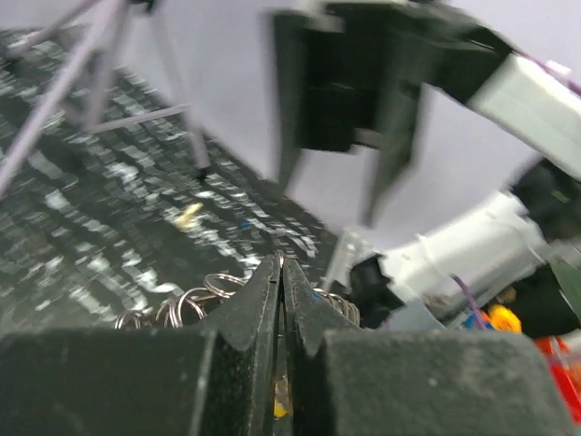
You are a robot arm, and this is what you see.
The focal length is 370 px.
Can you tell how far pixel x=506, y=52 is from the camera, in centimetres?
About 29.4 cm

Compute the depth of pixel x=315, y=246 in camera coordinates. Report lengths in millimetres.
About 746 mm

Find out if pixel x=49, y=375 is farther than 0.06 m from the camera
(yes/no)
No

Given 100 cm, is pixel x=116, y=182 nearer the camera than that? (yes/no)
Yes

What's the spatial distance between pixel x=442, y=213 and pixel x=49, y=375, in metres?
About 0.810 m

